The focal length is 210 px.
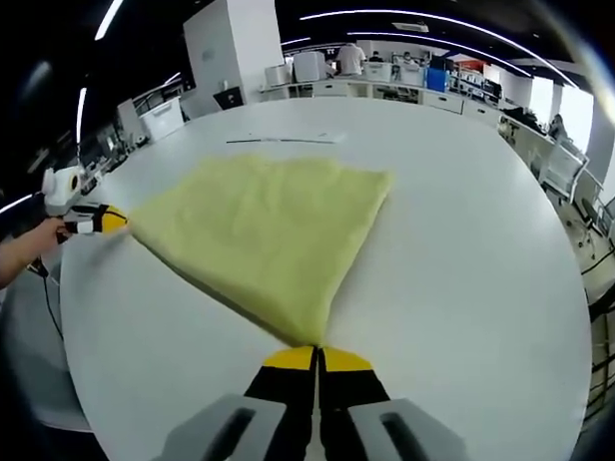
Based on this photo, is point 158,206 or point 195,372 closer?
point 195,372

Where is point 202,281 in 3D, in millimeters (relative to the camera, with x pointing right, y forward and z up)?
(-93, 165, -43)

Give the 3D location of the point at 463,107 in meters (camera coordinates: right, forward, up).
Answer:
(1.441, 1.324, 1.219)

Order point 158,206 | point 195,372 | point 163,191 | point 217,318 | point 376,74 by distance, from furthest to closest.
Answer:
1. point 376,74
2. point 163,191
3. point 158,206
4. point 217,318
5. point 195,372

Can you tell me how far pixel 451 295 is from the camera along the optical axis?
126 mm

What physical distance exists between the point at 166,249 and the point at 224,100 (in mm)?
2714

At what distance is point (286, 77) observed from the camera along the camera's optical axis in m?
2.078

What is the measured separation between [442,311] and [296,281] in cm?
10.9

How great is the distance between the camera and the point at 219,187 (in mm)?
268

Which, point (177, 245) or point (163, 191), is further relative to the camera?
point (163, 191)

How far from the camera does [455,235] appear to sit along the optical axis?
0.167 meters

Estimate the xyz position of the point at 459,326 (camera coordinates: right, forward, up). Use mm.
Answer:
(107, 107, -65)

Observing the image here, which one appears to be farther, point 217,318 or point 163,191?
point 163,191

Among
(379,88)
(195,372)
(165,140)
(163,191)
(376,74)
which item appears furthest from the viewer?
(379,88)

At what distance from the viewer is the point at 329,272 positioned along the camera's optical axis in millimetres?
144

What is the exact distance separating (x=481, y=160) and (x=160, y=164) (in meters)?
0.822

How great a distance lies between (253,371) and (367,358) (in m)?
0.074

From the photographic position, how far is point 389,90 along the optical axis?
3341mm

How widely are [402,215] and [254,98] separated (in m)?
2.968

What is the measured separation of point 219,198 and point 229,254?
10.5 centimetres

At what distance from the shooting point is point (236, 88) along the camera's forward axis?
2152mm

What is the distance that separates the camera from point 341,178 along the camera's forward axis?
235 mm

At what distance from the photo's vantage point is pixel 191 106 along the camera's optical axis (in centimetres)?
174.8
